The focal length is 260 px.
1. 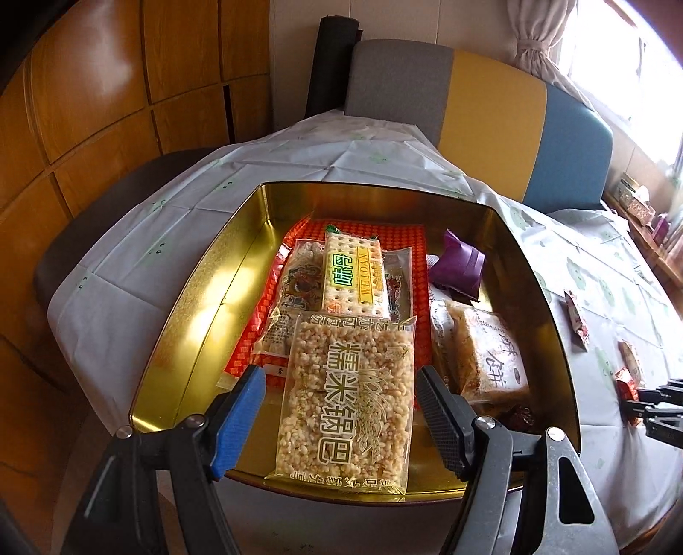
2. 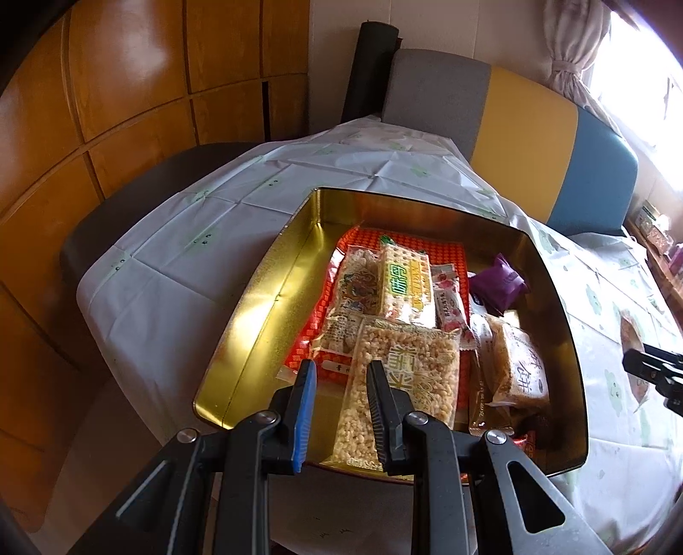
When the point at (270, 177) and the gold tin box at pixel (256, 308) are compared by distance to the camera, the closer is the gold tin box at pixel (256, 308).
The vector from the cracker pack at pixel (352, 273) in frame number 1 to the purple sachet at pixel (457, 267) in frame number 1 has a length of ninety-two millimetres.
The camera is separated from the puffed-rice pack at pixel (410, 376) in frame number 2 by one hundred sixty-one millimetres.
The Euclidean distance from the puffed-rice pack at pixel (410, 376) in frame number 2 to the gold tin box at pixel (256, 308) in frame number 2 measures one hundred thirty millimetres.
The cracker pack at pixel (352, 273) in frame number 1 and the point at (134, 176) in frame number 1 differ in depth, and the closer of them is the cracker pack at pixel (352, 273) in frame number 1.
